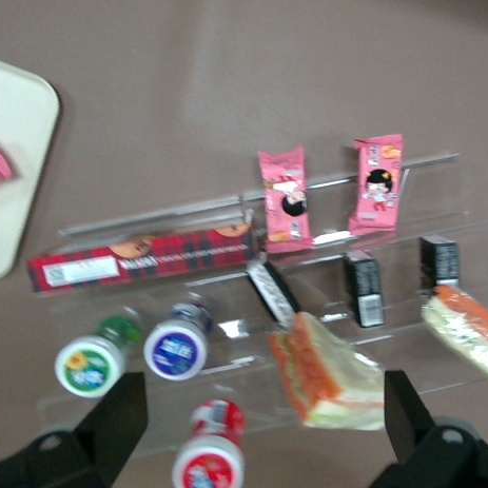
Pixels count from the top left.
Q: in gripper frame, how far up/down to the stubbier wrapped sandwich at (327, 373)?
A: Go 7.7 cm down.
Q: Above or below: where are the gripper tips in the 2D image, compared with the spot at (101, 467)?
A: The gripper tips appear above the spot at (101, 467) in the 2D image.
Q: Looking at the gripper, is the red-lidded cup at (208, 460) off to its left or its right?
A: Left, that's it.
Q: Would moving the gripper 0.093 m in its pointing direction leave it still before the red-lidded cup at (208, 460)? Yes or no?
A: yes
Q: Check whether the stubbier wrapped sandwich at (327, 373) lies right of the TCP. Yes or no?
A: yes
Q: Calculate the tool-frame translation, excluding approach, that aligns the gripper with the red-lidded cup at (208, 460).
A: It's 6.3 cm left and 15.5 cm down in the gripper's frame.
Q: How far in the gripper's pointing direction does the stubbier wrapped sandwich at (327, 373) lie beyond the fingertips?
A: About 15.7 cm, forward only.
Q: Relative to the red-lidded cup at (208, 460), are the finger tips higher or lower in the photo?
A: In the photo, the finger tips appear higher than the red-lidded cup at (208, 460).
